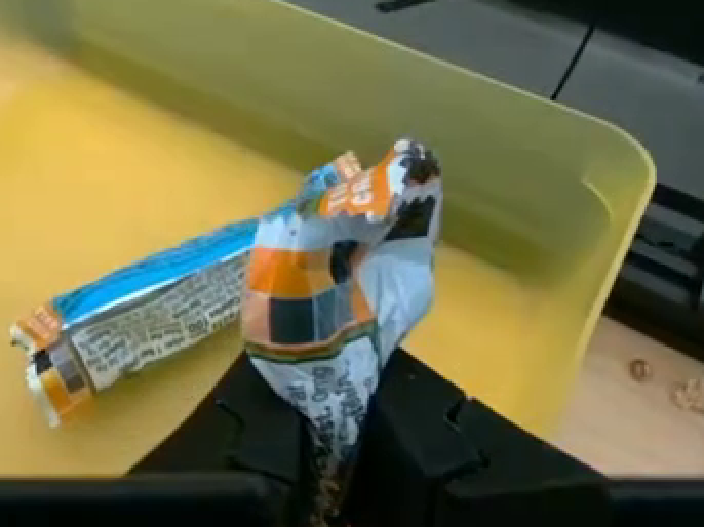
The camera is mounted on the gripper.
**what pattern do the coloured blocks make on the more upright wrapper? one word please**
checkered

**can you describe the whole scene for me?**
a black gripper is holding a crinkled wrapper with orange, white and dark colours over a yellow plastic bin. another wrapped bar with a blue side and printed text is lying in the bin. outside the bin there's some dark equipment and a bit of light wood-coloured surface with small brownish bits on it.

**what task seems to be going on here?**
moving wrapped bars with a gripper

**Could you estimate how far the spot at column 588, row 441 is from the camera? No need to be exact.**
21 cm from the camera.

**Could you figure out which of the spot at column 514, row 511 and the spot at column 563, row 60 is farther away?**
It's the spot at column 563, row 60.

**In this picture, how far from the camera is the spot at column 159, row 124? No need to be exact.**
I'd say 27 cm.

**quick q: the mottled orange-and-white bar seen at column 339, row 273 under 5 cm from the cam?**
No.

